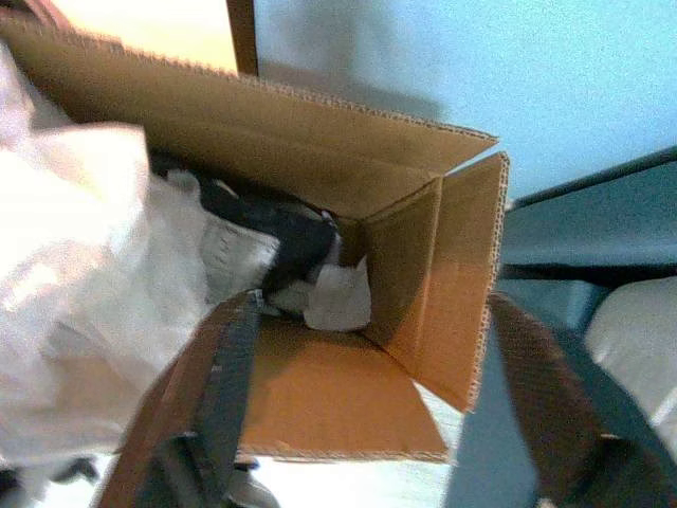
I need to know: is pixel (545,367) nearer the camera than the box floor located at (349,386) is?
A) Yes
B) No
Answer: A
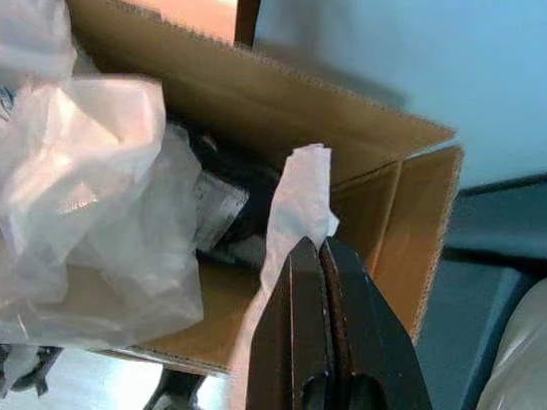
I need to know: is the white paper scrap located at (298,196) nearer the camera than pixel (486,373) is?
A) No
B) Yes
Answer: B
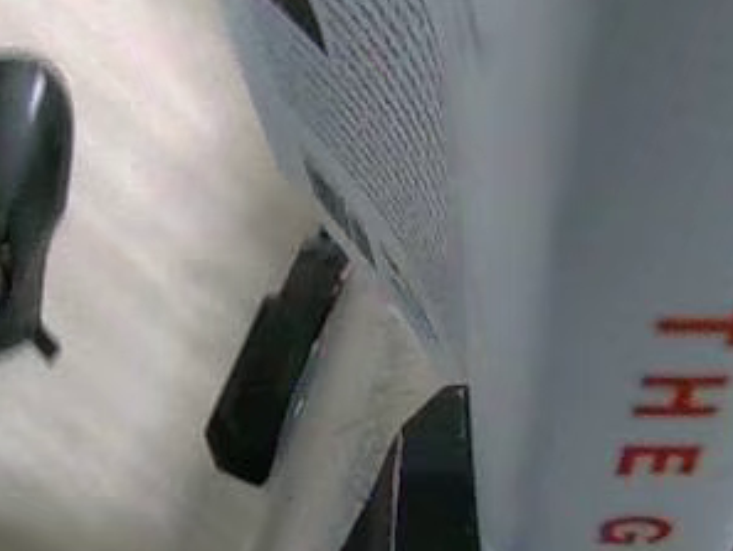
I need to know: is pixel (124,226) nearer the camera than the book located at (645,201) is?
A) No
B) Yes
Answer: A
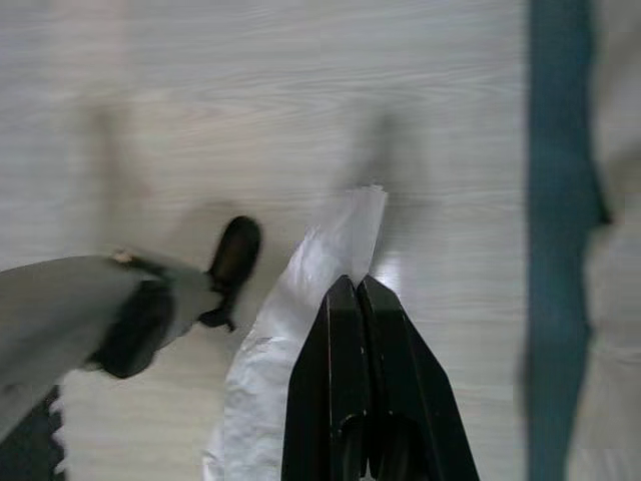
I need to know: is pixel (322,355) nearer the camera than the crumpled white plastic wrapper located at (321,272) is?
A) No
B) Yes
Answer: B
